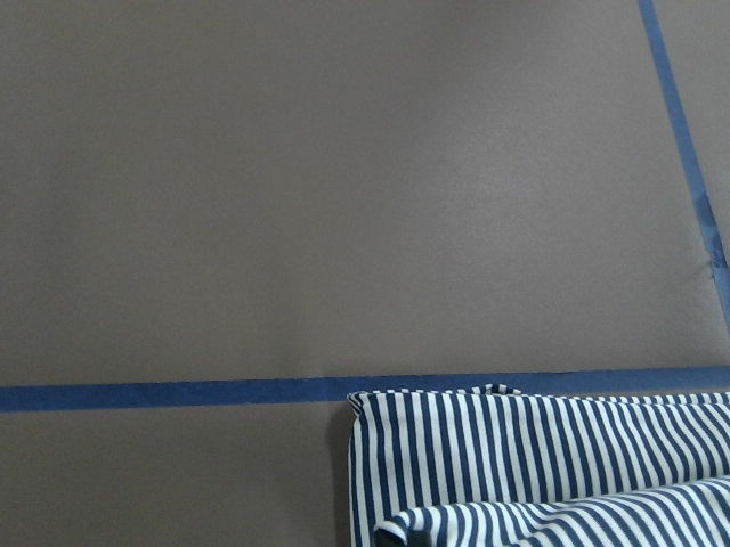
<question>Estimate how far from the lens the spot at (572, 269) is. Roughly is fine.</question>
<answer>25 centimetres</answer>
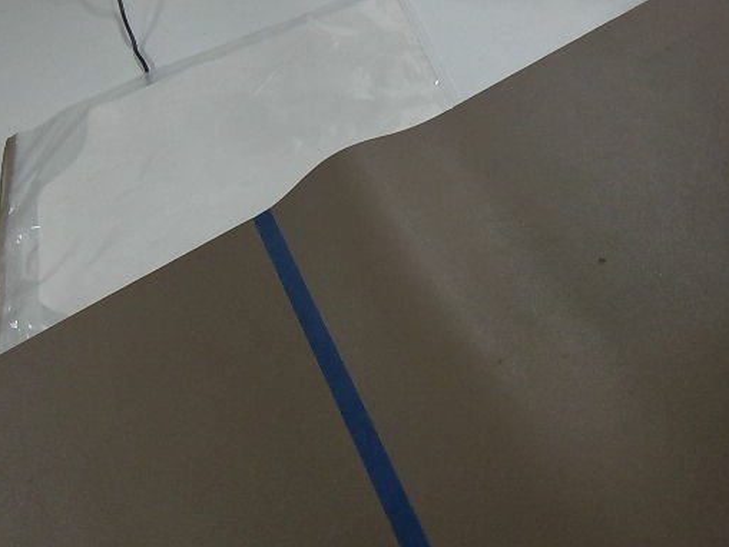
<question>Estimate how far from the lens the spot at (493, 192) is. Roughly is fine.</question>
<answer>31 centimetres</answer>
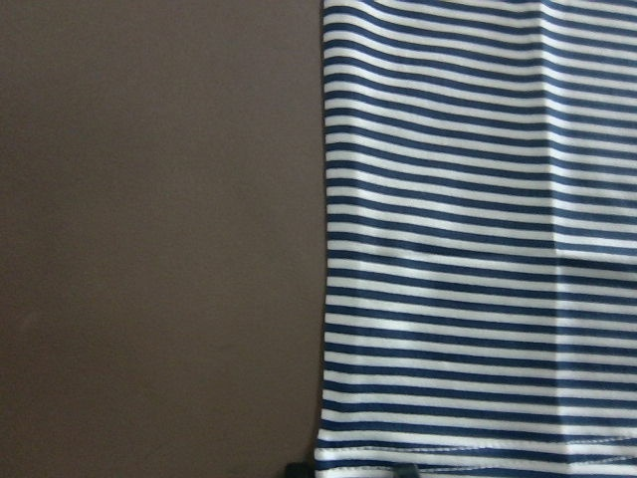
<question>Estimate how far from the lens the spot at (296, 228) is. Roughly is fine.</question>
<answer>16 centimetres</answer>
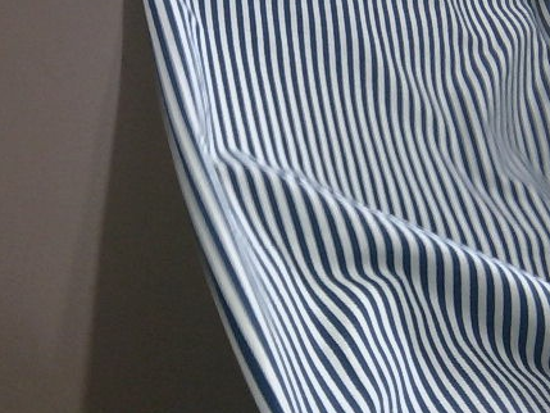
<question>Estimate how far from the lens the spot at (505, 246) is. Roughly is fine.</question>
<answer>29 centimetres</answer>
